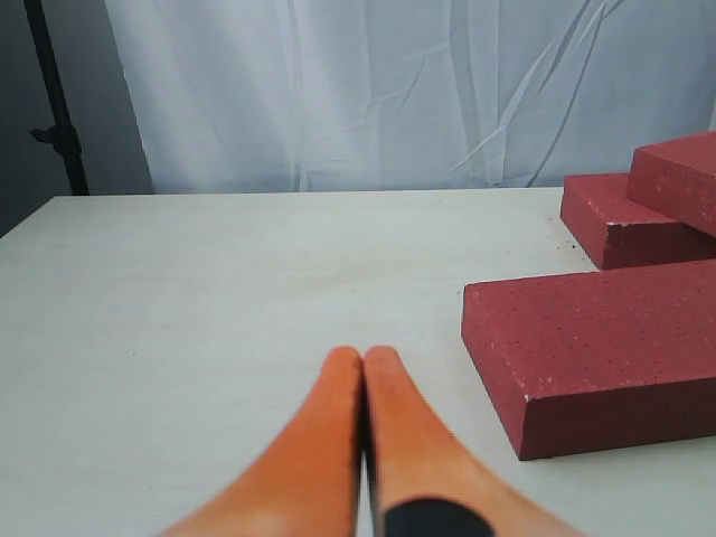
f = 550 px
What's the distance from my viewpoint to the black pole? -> The depth is 696 mm.
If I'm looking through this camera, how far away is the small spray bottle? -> I don't see any small spray bottle in this image.
